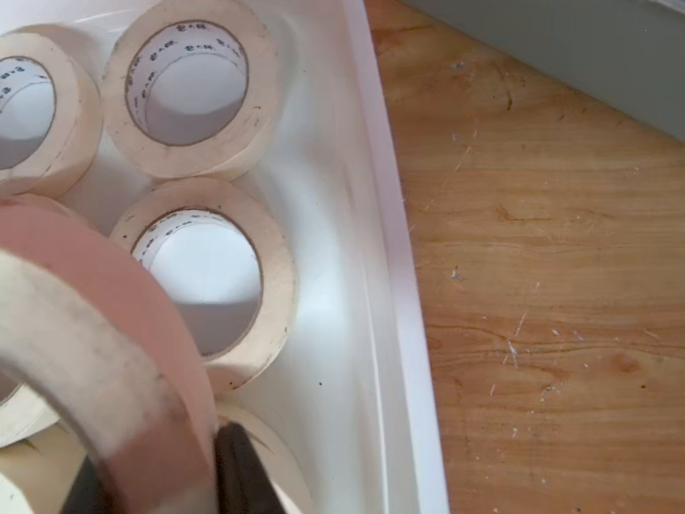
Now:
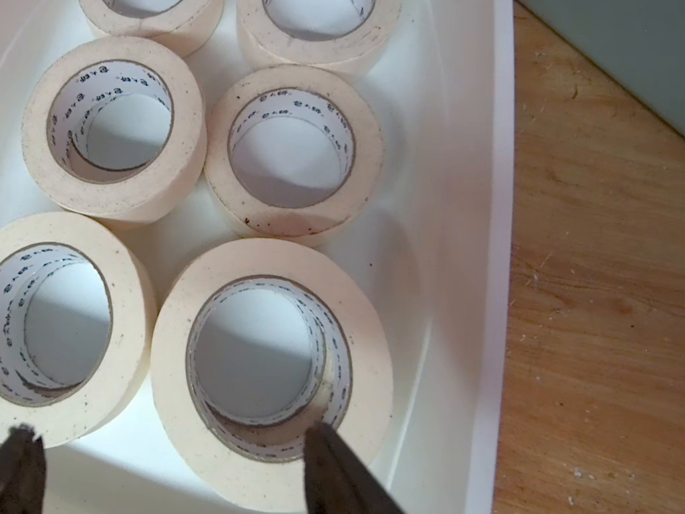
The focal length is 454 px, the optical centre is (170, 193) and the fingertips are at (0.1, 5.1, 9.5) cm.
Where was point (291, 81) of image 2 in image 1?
[177, 202]
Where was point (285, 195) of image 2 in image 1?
[213, 328]
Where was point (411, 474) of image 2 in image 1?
out of view
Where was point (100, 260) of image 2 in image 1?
out of view
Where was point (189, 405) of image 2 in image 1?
out of view
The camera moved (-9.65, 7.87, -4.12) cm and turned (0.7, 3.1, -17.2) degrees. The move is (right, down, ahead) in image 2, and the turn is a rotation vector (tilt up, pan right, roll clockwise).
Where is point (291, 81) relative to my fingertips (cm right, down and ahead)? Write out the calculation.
Match in image 1: (177, 202)
Lens distortion: small
With the camera's turn undone = (177, 202) rotated by (-0.7, -3.1, 17.2) degrees = (149, 205)
Shift in x = 149 - 291 = -142 px
Pixels from centre = 149 - 170 = -21 px
Depth = (focal length * move right - pixels from centre * move ahead) / shift = (454 * (-9.65) - (-21) * (-4.12)) / (-142) = (-4381.1 - 86.52) / (-142) = -4467.62 / (-142) = 31.5 cm
Right of the camera ~ 8.5 cm
Down from the camera ~ -7.2 cm
Offset = (right, down, depth) - fingertips = (8.5, -7.2, 31.5) - (0.1, 5.1, 9.5) = (8.4, -12.3, 22.0) cm
Is that point where the fingertips would close? no
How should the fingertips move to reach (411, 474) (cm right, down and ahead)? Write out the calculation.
Match in image 1: out of view, so can't triangulate
Depth by eye ~ 22.7 cm
Right of the camera ~ 12.1 cm
Down from the camera ~ 13.2 cm
Offset = (right, down, depth) - fingertips = (12.1, 13.2, 22.7) - (0.1, 5.1, 9.5) = (12.0, 8.1, 13.2) cm
Is that point where the fingertips would close? no
